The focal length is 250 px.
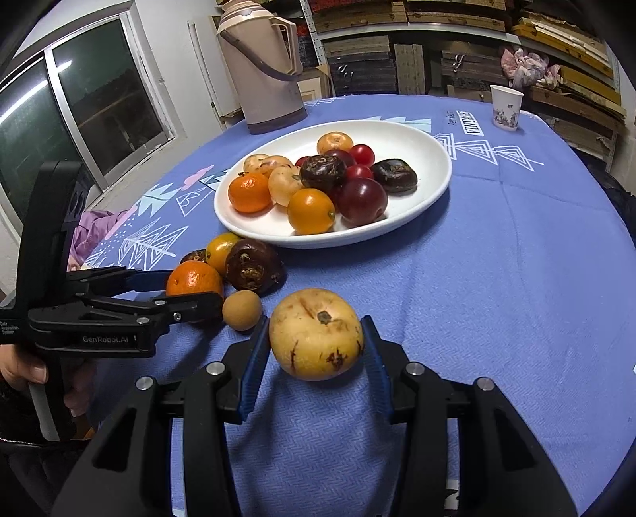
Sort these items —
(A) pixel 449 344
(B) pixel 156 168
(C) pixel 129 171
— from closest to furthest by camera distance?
(A) pixel 449 344
(C) pixel 129 171
(B) pixel 156 168

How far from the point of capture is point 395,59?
947 millimetres

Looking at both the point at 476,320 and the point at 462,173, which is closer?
the point at 476,320

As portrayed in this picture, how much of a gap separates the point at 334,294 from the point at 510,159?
32.8 centimetres

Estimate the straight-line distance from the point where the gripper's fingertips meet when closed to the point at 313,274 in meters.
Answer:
0.062

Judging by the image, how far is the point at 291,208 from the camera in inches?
7.38

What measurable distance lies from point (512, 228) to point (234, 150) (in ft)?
1.716

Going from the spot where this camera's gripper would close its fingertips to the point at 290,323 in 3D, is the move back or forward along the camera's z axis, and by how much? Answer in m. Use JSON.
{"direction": "back", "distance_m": 0.028}

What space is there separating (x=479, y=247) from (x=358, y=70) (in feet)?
4.693

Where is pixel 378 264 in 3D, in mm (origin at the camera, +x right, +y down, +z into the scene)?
(47, 2, 177)

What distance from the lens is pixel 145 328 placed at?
0.097 metres

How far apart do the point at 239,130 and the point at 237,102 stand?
1178mm

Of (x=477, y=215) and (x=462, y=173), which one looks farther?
(x=462, y=173)

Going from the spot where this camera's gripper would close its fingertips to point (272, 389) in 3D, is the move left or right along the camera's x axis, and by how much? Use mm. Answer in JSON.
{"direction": "left", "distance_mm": 26}

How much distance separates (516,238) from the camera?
0.508 ft

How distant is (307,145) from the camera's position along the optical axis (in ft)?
1.083

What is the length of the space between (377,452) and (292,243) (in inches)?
5.50

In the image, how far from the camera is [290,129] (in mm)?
482

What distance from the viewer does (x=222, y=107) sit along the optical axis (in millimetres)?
1346

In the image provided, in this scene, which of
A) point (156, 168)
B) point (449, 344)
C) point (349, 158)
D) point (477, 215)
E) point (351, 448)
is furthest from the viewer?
point (156, 168)

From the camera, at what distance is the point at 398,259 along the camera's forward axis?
0.175m

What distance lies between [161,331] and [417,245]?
0.187 meters

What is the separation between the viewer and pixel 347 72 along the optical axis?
110.7 centimetres

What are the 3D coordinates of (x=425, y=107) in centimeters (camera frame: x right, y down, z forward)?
(25.2, -35.1, 43.2)

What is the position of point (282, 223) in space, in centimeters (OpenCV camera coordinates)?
(-3.1, -3.7, 22.8)

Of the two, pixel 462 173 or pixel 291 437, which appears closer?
pixel 291 437

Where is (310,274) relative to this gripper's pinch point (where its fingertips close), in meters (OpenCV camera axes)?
(-0.004, -0.027, 0.058)
